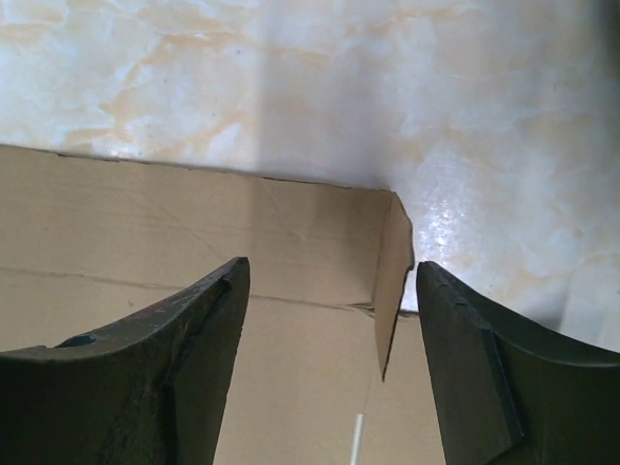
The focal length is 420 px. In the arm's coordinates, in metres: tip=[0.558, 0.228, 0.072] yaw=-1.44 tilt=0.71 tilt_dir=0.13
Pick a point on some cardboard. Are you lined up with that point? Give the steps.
Cardboard: pixel (104, 237)
Going straight down, the gripper lands at: (329, 241)
Gap right in the image ≈ -0.106 m
Gap up in the image ≈ 0.002 m
Image right, in the arm's axes = (cos(yaw), sin(yaw)) = (cos(-1.44), sin(-1.44)) = (0.130, -0.991)
Image up, in the arm's axes = (-sin(yaw), cos(yaw)) = (0.991, 0.130)
Move = gap right × image right + gap up × image up = -0.106 × (0.130, -0.991) + 0.002 × (0.991, 0.130) = (-0.012, 0.105) m
Goal = tip + move = (0.558, 0.228) + (-0.012, 0.105) = (0.546, 0.333) m
Distance to move = √((-0.012)² + 0.105²) = 0.106 m
Lined up (within 0.02 m)? 0.106 ≥ 0.02, so no
